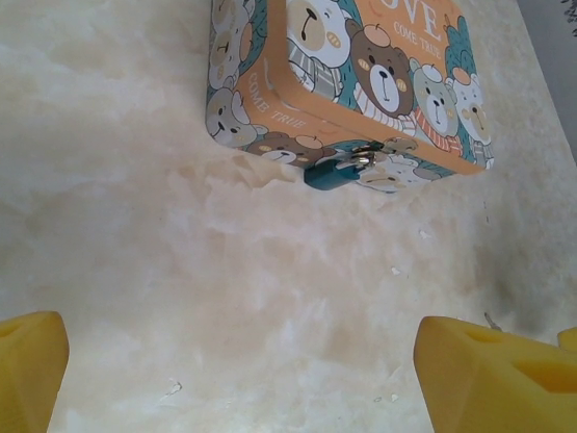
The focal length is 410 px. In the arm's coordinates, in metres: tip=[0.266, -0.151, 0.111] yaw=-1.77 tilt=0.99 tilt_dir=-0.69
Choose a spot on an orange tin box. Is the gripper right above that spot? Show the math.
Orange tin box: at (340, 53)
Spot straight below the gripper: (101, 338)
Error right in the picture: about 0.071 m
Error up in the picture: about 0.125 m
Picture right, in the arm's axes = (cos(yaw), sin(yaw)) = (cos(-1.77), sin(-1.77)) = (-0.198, -0.980)
Picture up, in the arm's axes = (-sin(yaw), cos(yaw)) = (0.980, -0.198)
Move = error right * picture right + error up * picture up = 0.071 * (-0.198, -0.980) + 0.125 * (0.980, -0.198) = (0.108, -0.094) m
Target = tip + move = (0.266, -0.151) + (0.108, -0.094) = (0.374, -0.245) m
Distance to move = sqrt(0.108^2 + (-0.094)^2) = 0.143 m
Lined up (within 0.02 m)? 0.143 >= 0.02, so no
